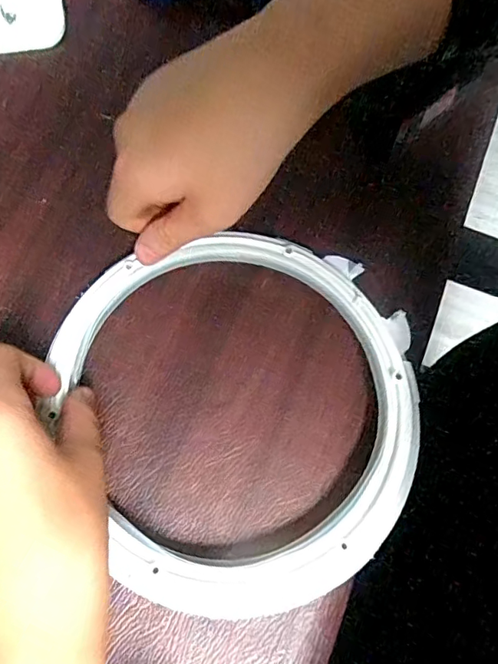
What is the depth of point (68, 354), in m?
0.261
